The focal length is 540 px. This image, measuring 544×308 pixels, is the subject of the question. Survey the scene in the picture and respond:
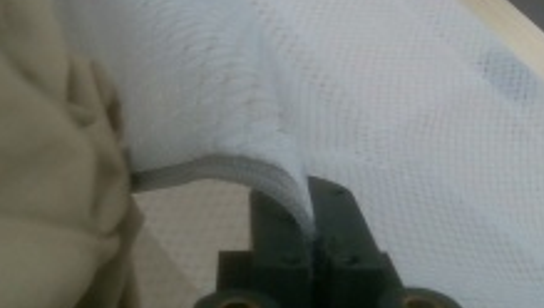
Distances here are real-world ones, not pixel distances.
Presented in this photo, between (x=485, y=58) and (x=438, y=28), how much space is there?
4.1 centimetres

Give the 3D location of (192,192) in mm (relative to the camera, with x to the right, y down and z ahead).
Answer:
(-40, 20, 270)

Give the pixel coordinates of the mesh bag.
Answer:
(413, 98)

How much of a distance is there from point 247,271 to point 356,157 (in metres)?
0.240

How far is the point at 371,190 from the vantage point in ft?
1.008

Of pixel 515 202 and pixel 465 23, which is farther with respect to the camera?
pixel 465 23

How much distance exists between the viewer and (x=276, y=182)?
0.309 ft

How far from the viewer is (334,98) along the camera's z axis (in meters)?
0.340

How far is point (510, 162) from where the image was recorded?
36.0cm

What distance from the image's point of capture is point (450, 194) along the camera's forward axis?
32.6 cm

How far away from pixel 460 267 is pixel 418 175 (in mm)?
60

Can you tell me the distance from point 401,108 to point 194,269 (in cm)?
18.0

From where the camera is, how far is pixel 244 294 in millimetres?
72

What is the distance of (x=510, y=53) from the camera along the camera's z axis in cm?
43.1

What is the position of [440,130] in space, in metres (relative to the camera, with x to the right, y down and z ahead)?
(0.108, -0.015, 0.355)

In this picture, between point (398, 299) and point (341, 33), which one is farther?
point (341, 33)

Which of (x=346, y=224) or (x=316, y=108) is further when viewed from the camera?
(x=316, y=108)

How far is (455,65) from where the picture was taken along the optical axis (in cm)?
39.8
